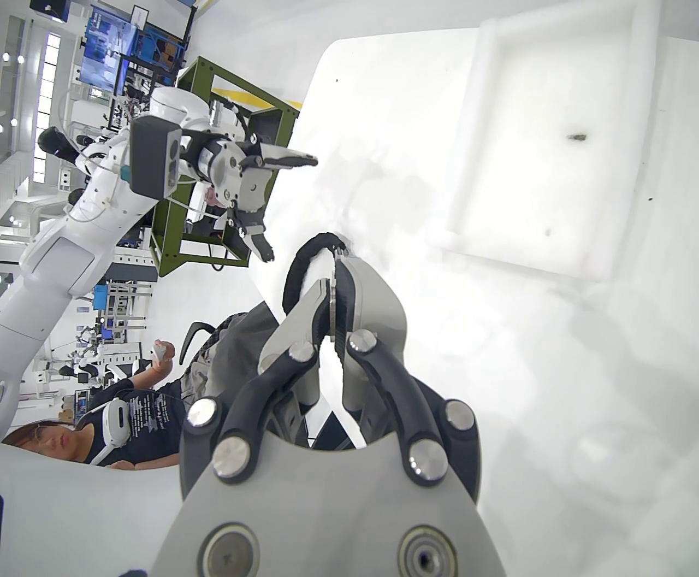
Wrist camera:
How far back from the point at (610, 249) is the point at (471, 294) along the optical axis?
Answer: 10.0 cm, approximately.
From this vantage point, how far off is the point at (435, 126)?
Answer: I'd say 34.7 cm.
At what distance from the camera does the point at (138, 36) appear?
Answer: Estimated at 409.6 cm.
At what distance from the camera does the point at (472, 76) appear?
Answer: The point at (472, 76) sits about 26.9 cm away.
Which has more distance from the camera: the point at (267, 276) or the point at (460, 291)?
Answer: The point at (267, 276), I'd say.
In three-dimensional space, how far apart are the point at (460, 291) and the point at (471, 294)?
Answer: Roughly 1.4 cm.
